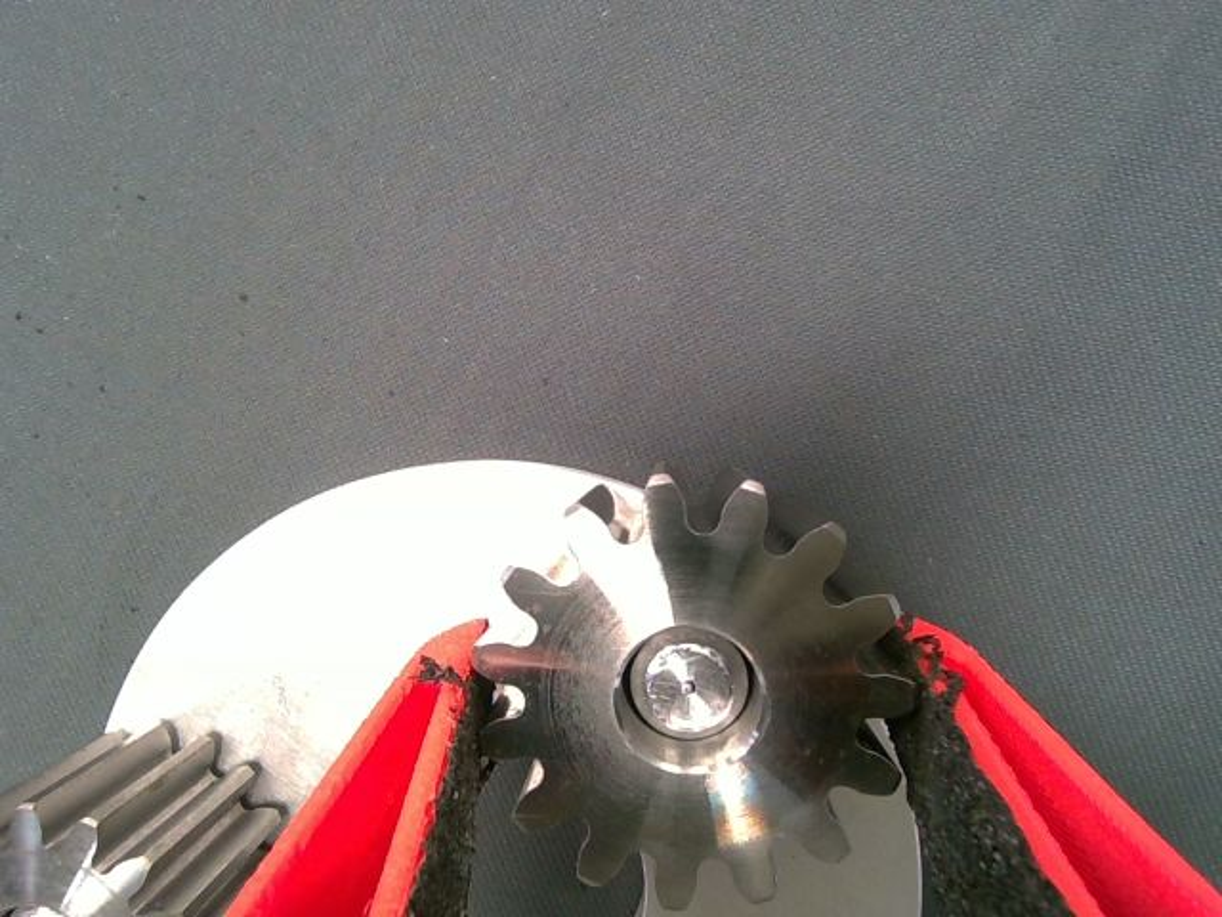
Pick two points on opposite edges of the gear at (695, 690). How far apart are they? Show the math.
Actual span: about 4.0 cm
Edges: (676, 486), (711, 857)
Apparent span = sqrt((711 - 676)^2 + (857 - 486)^2) = 373 px
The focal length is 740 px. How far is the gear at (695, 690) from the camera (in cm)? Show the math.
Depth = focal length * actual span / apparent span = 740 * 4.0 / 373 = 7.9 cm
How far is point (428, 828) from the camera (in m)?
0.063
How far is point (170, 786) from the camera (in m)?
0.109
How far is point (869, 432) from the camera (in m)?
0.120
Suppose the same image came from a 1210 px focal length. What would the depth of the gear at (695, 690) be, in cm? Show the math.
Depth = focal length * actual span / apparent span = 1210 * 4.0 / 373 = 13.0 cm
